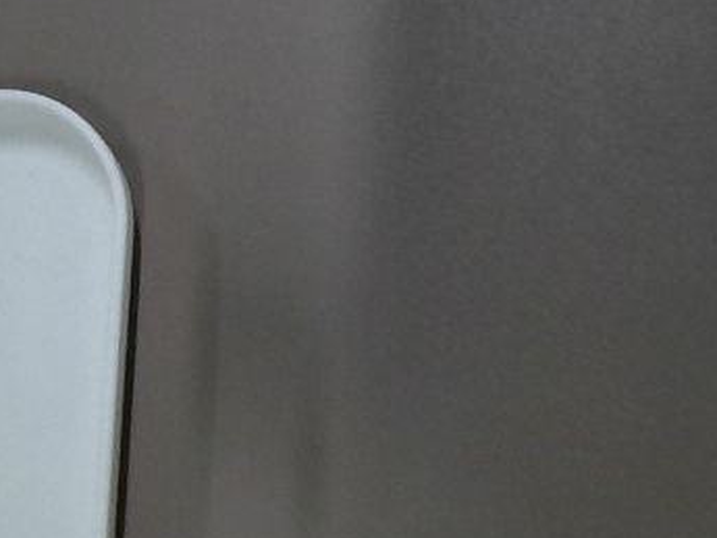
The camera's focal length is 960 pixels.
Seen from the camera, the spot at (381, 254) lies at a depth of 252 mm.
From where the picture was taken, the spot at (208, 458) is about 255 mm away.
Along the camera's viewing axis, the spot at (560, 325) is 241 mm out.
